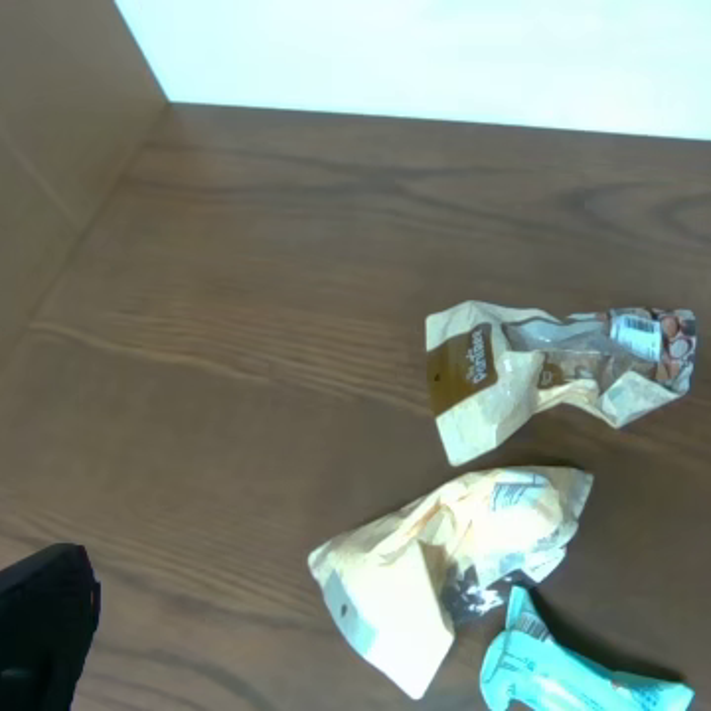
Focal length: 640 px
Q1. Is the cream packet at x=520, y=362 positioned right of where the gripper is? True or false?
A1. true

Q2. For reaching the cream packet at x=520, y=362, does the teal packet at x=538, y=674 go up or down in the picture?
A2. up

Q3. Along the horizontal axis, does the gripper sit right of the teal packet at x=538, y=674? True or false?
A3. false

